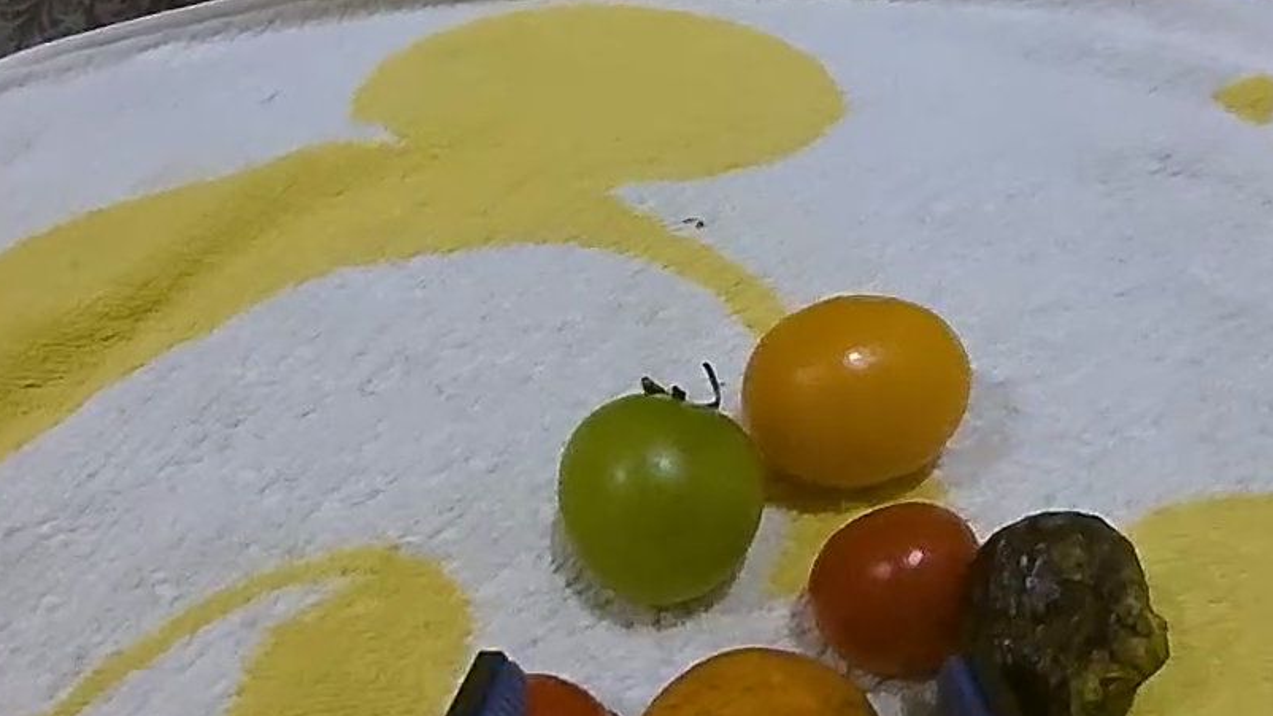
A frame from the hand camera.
**If the dark wrinkled fruit at column 1064, row 624 were knocked directly away from the green tomato at column 659, row 481, would it slide toward the left or right edge of the picture?**
right

**If a cloth is pulled across the picture starting from the left edge, which gets covered first: the green tomato at column 659, row 481 or the dark wrinkled fruit at column 1064, row 624?**
the green tomato

**Moving your eyes upward from the bottom of the picture, which do you hit first: the dark wrinkled fruit at column 1064, row 624 or the green tomato at column 659, row 481?**
the dark wrinkled fruit

